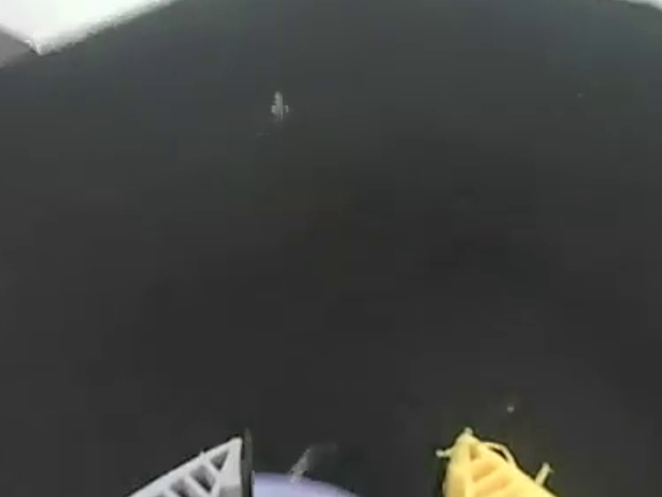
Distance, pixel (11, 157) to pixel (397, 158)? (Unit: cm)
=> It comes to 20.2 cm.
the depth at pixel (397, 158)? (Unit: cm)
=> Estimated at 41.4 cm.
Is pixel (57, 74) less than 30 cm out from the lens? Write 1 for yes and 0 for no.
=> 0
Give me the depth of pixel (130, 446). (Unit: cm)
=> Roughly 30.3 cm.
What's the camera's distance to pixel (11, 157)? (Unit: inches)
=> Around 16.2 in.
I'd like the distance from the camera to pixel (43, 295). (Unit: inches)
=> The depth is 13.8 in.
